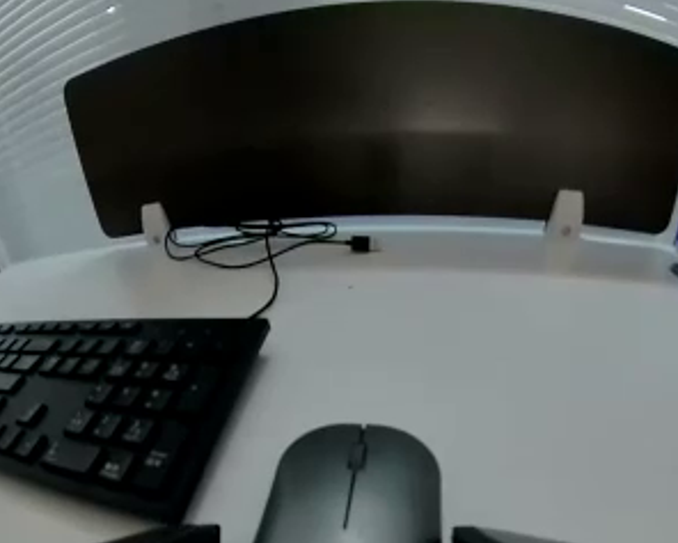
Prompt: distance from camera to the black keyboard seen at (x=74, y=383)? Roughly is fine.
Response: Roughly 16 cm.

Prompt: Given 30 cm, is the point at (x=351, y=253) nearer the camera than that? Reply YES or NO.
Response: NO.

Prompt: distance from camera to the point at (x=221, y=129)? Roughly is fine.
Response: Roughly 41 cm.

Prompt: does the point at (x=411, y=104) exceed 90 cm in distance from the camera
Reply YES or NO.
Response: NO.

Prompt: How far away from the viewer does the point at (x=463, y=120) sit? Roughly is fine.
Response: Roughly 38 cm.

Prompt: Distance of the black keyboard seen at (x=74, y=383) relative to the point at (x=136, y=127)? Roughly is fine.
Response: Roughly 38 cm.

